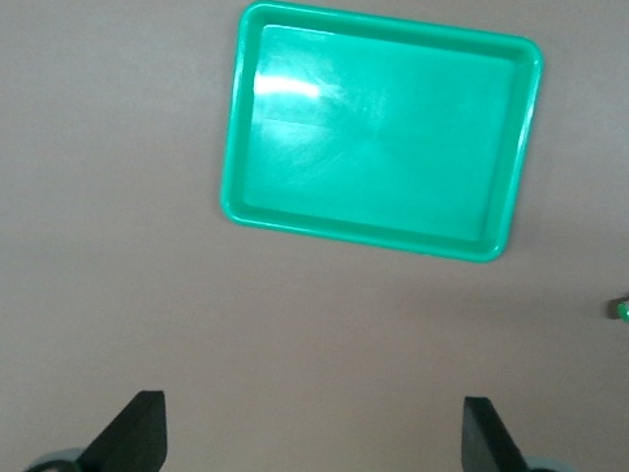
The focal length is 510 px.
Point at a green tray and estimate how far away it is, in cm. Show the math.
Position in the image: (378, 132)
Opposite edges: (232, 109), (524, 153)
Size in pixels = √((524 - 232)² + (153 - 109)²) = 295 px
Real size ≈ 33.7 cm
Distance = focal length × real size / size in pixels = 510 × 33.7 / 295 = 58.3 cm
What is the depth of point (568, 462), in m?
0.658
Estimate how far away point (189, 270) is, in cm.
63.9
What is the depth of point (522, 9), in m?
0.563
